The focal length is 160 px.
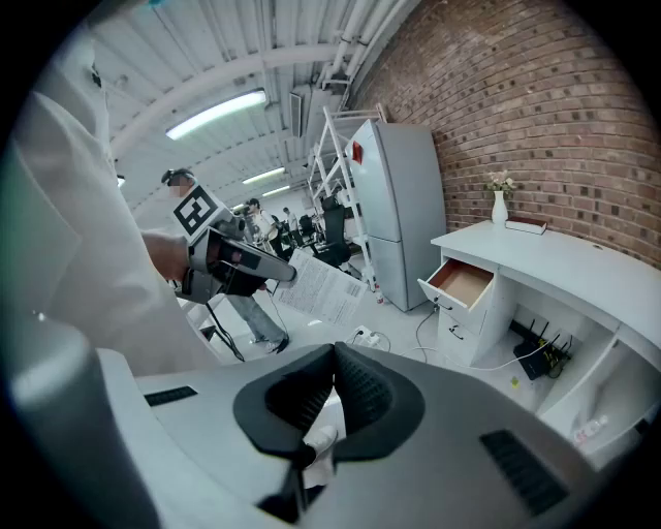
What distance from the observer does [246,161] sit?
342.3 centimetres

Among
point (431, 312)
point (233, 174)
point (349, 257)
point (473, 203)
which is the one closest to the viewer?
point (473, 203)

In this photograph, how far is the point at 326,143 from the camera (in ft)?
5.837

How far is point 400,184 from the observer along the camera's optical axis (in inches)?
39.95

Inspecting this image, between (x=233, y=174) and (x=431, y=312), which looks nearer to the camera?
(x=431, y=312)

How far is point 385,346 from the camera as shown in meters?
1.141

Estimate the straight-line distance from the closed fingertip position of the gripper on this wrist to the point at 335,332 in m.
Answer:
1.499

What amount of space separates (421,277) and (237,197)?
17.761ft

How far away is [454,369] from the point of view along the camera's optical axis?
2.487ft

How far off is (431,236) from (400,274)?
1.423ft

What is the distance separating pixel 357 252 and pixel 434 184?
2.045m

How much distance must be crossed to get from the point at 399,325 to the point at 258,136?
13.581 feet

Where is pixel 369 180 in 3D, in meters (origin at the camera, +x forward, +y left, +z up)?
(1.167, -0.294, 0.682)

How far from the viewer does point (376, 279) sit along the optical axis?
179.9 cm

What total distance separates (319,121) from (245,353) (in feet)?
12.231

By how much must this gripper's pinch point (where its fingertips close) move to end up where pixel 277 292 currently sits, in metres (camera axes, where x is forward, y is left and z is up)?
(0.114, 0.075, 0.011)

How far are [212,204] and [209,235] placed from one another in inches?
1.60

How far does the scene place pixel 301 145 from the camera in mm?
3638

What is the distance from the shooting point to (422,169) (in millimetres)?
1024

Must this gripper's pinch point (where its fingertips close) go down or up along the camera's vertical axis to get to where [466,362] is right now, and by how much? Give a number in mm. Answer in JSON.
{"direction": "down", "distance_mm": 591}

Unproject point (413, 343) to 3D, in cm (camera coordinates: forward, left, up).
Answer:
(107.5, -63.3, -62.6)

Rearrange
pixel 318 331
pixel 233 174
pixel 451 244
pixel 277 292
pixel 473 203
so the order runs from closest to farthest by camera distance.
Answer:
1. pixel 277 292
2. pixel 451 244
3. pixel 473 203
4. pixel 318 331
5. pixel 233 174

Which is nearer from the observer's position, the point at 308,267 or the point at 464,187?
the point at 308,267

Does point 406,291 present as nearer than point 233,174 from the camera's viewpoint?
Yes

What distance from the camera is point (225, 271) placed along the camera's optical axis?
204mm

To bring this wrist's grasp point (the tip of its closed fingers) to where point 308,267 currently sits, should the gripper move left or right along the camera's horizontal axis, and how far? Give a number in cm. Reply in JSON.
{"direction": "left", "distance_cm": 2.9}

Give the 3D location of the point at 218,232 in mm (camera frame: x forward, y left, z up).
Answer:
(174, 148, 40)
